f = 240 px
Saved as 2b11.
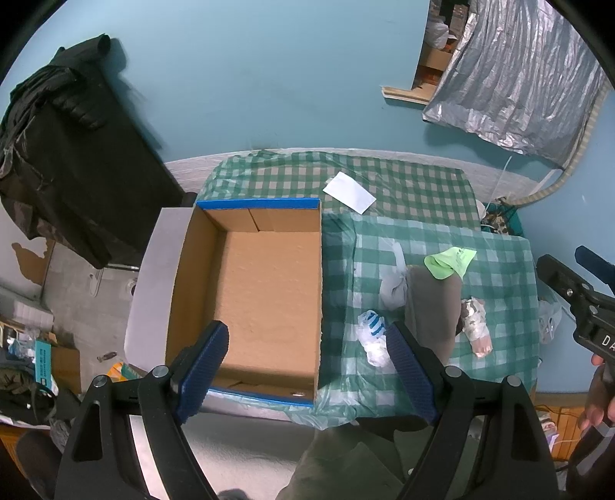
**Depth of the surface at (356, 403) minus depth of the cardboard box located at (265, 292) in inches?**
Just about -3.5 inches.

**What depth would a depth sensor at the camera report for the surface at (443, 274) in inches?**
Estimated at 14.3 inches.

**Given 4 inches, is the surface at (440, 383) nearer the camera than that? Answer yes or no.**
yes

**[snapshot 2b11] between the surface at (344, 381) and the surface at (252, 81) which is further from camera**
The surface at (252, 81) is more distant.

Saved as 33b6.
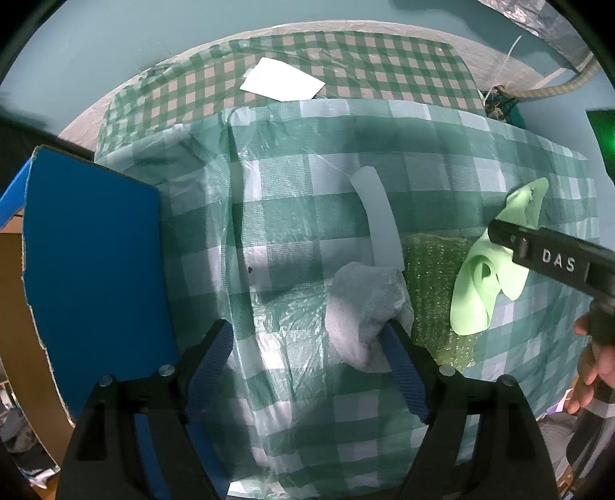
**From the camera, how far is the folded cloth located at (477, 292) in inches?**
Approximately 5.1 inches.

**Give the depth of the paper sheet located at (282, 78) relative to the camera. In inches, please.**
Depth: 17.8 inches.

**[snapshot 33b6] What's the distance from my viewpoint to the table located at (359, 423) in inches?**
It's roughly 6.2 inches from the lens.

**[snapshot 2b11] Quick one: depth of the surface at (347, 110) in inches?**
29.2 inches or so.

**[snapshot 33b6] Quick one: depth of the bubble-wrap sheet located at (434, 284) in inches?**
It's roughly 5.6 inches from the lens.

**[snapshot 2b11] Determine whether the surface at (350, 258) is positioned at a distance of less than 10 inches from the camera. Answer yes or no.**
no

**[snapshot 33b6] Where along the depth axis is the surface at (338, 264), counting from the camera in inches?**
It's roughly 6.0 inches from the lens.

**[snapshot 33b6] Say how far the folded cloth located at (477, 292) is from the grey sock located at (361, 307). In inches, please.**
It comes to 3.5 inches.

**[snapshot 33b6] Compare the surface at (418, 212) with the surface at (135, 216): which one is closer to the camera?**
The surface at (135, 216) is nearer.

